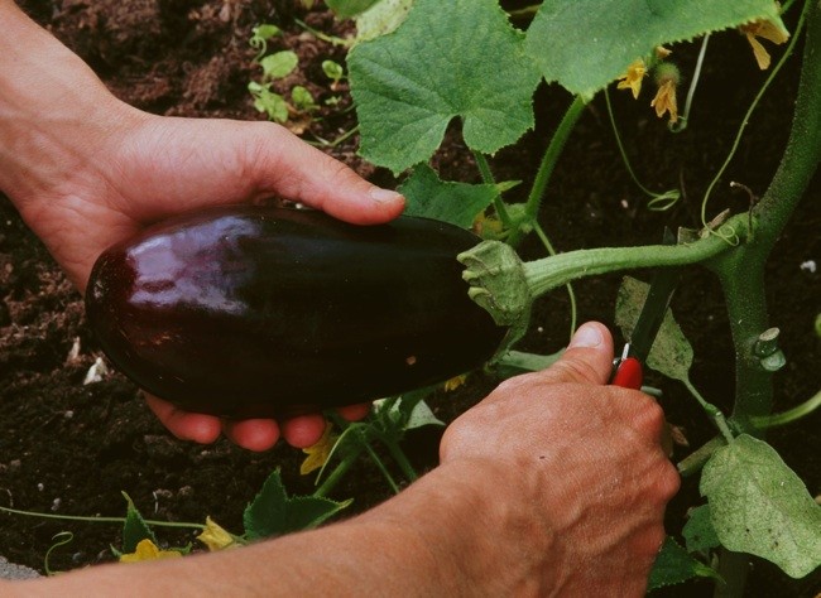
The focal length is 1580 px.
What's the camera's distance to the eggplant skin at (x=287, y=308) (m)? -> 0.644 metres
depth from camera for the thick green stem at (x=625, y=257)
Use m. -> 0.669 metres
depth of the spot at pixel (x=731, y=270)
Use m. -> 0.713 metres
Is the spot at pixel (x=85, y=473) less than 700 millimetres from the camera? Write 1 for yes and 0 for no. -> 0
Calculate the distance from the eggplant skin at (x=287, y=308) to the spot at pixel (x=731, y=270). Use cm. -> 20.8 centimetres
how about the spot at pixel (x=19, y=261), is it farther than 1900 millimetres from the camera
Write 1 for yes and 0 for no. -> 0
